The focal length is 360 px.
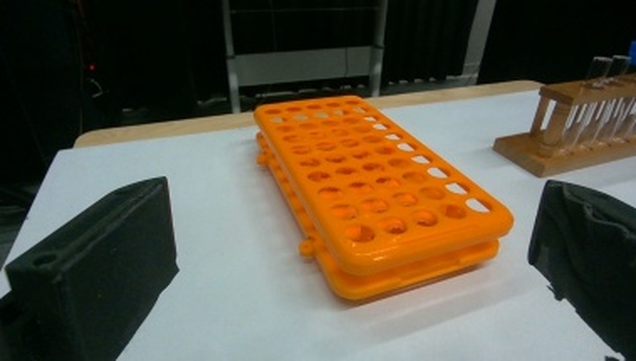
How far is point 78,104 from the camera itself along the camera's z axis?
1.263 m

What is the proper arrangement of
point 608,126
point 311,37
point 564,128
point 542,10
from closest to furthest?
1. point 564,128
2. point 608,126
3. point 542,10
4. point 311,37

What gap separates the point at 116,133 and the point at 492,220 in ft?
1.510

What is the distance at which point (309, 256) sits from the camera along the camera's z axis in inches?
9.98

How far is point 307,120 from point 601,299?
309mm

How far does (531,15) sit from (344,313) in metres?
1.437

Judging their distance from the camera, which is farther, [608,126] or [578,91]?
[608,126]

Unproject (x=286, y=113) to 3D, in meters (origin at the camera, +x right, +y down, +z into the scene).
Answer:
(-0.033, -0.070, 0.377)

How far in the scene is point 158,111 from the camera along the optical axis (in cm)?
182.1

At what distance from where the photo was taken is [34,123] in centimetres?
118.7

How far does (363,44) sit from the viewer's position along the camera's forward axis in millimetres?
2164

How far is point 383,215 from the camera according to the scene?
233 mm

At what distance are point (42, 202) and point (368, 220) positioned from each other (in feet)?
0.947

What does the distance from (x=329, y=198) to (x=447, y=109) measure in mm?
349

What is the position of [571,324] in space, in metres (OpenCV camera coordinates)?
(0.156, 0.089, 0.223)

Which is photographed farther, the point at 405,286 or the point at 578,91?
the point at 578,91

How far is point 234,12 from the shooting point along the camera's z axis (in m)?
1.807

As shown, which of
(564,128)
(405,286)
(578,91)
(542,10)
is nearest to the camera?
(405,286)

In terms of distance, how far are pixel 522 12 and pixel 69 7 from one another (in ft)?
5.191

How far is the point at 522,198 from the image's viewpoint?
0.337 meters

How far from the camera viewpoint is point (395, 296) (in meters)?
0.238

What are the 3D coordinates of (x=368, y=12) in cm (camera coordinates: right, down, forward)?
(28.8, -96.0, 206.7)

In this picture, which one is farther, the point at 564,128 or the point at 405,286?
the point at 564,128
